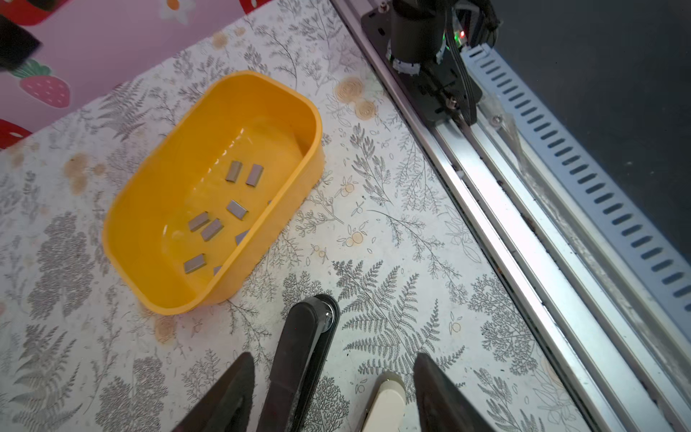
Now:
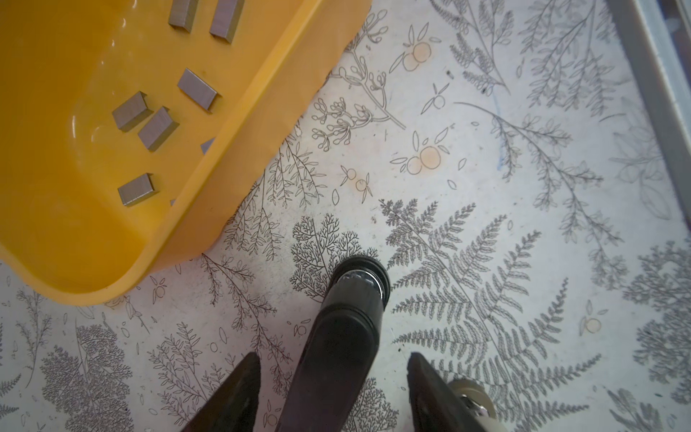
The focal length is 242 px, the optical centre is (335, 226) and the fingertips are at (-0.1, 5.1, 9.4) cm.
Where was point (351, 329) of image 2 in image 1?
[304, 310]
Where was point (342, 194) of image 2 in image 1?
[311, 259]
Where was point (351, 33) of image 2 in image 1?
[315, 180]
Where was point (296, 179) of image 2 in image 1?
[286, 252]
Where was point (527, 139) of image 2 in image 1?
[404, 226]
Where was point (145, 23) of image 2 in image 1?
[213, 179]
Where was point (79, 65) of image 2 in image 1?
[176, 199]
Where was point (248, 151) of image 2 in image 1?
[262, 237]
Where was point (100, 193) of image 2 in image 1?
[173, 265]
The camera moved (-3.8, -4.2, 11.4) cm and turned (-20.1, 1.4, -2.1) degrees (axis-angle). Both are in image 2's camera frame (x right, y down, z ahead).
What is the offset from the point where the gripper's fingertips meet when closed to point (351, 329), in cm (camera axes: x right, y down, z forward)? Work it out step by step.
Same point in image 1: (304, 310)
Lens distortion: small
With the camera's turn undone = (304, 310) rotated by (20.1, -1.4, 2.1) degrees = (298, 221)
Parallax in y = 221 − 329 = -108 px
Pixels from centre = 221 − 226 = -5 px
Depth = (focal length × move down − pixels from centre × move ahead) / parallax = (242 × (-4.2) − (-5) × 11.4) / (-108) = (-1016.4 − (-57)) / (-108) = -959.4 / (-108) = 8.9 cm
Right of the camera ≈ 0.6 cm
Down from the camera ≈ 3.6 cm
From the fingertips = (right, down, depth) − fingertips = (0.6, 3.6, 8.9) − (-0.1, 5.1, 9.4) = (0.7, -1.5, -0.5) cm
Is that point where the fingertips would close? maybe
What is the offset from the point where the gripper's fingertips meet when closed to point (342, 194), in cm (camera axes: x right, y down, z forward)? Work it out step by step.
Same point in image 1: (311, 259)
Lens distortion: small
With the camera's turn undone = (311, 259) rotated by (20.1, -1.4, 2.1) degrees = (305, 172)
Parallax in x = 305 − 342 = -37 px
Pixels from centre = 305 − 335 = -30 px
Depth = (focal length × move right − pixels from centre × move ahead) / parallax = (242 × (-3.8) − (-30) × 11.4) / (-37) = (-919.6 − (-342)) / (-37) = -577.6 / (-37) = 15.6 cm
Right of the camera ≈ 0.4 cm
Down from the camera ≈ -1.9 cm
From the fingertips = (right, down, depth) − fingertips = (0.4, -1.9, 15.6) − (-0.1, 5.1, 9.4) = (0.5, -7.0, 6.2) cm
Is that point where the fingertips would close? no
